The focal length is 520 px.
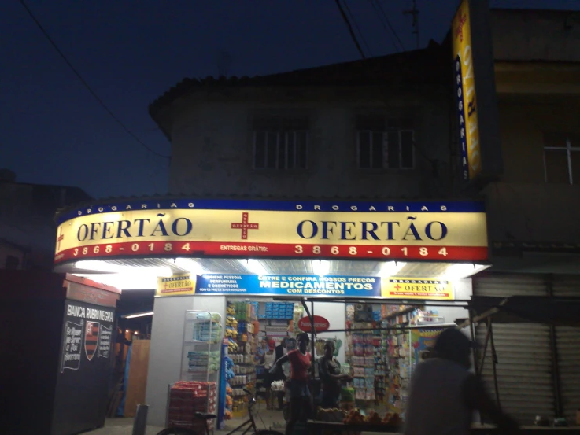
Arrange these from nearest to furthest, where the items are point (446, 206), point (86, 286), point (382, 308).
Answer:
point (446, 206), point (86, 286), point (382, 308)

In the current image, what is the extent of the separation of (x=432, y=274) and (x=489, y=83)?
13.1ft

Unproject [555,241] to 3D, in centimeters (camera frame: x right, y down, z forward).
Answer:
(526, 47, 1029)

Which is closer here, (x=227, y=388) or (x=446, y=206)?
(x=446, y=206)

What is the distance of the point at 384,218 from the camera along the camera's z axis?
907 centimetres

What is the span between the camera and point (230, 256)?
9.12 metres

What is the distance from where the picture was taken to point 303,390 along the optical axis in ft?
29.5

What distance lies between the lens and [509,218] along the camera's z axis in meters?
10.4

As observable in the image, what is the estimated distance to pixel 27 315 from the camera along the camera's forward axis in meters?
9.80

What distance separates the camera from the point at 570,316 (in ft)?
19.8

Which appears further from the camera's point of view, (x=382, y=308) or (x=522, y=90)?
(x=382, y=308)

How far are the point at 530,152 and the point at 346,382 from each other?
6.42 meters

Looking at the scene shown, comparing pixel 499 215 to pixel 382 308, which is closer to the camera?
pixel 499 215

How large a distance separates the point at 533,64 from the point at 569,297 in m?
5.97

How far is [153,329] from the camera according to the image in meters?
11.6

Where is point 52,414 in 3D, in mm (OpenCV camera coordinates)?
(-4261, 3542, 9333)

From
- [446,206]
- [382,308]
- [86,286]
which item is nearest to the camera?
[446,206]

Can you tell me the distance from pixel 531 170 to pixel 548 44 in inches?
110

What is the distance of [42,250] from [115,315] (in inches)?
620

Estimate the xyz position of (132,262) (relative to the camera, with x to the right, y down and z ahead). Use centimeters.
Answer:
(-308, 88, 1019)

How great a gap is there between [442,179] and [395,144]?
138 centimetres

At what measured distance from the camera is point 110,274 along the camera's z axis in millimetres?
12210

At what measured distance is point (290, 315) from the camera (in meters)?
13.6
